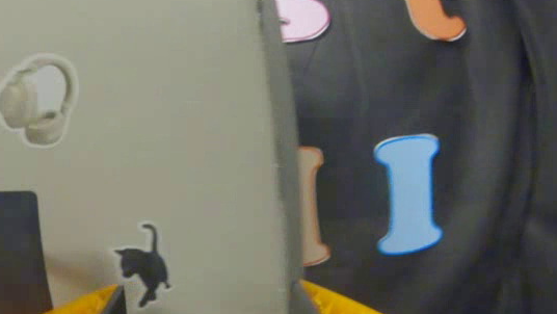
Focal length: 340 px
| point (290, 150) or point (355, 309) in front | point (355, 309) |
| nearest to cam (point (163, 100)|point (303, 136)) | point (163, 100) |
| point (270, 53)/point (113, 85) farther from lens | point (270, 53) |
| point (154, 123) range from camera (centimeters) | 19.0 |
